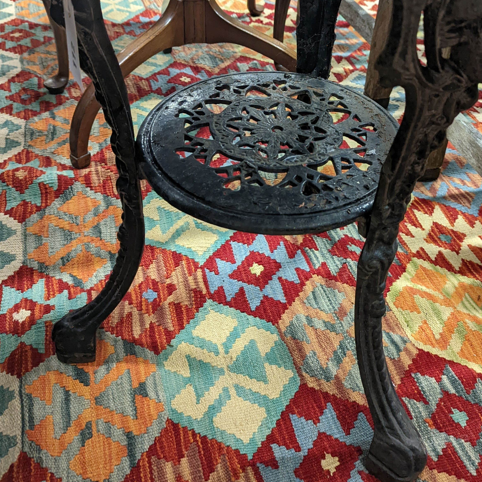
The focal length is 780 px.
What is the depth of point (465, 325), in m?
1.028
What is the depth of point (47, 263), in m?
1.063
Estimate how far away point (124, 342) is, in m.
0.961
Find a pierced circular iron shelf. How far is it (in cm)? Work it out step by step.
Pixel: (266, 152)
Edges: (137, 148), (385, 155)
Apparent size = √((385 - 137)² + (155 - 148)²) = 248 px
True size ≈ 29.0 cm
Depth = focal length · true size / apparent size = 780 · 29.0 / 248 = 91.2 cm
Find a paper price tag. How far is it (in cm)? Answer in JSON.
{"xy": [71, 39], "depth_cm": 70.0}
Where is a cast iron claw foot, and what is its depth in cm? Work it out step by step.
Pixel: (396, 457)
Edges: (378, 479), (417, 433)
Apparent size = √((417 - 378)² + (479 - 433)²) = 60 px
True size ≈ 6.4 cm
Depth = focal length · true size / apparent size = 780 · 6.4 / 60 = 83.2 cm
